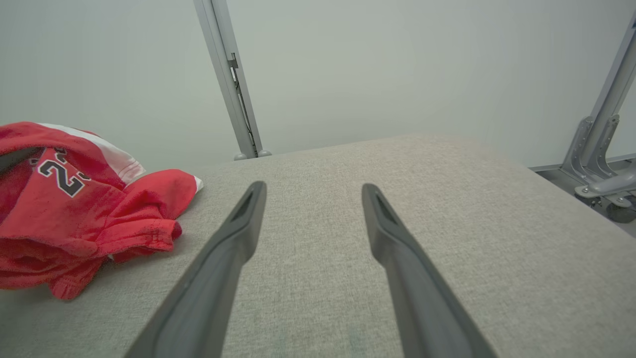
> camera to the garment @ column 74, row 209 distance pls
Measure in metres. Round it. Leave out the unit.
0.19
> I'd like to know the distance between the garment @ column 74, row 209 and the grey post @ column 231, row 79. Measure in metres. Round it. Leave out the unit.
0.48
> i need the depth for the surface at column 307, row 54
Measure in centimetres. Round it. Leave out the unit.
56
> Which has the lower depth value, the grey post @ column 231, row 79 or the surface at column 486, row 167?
surface at column 486, row 167
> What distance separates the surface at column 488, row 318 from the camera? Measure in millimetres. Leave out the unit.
146
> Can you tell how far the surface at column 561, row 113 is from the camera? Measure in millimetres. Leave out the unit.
676
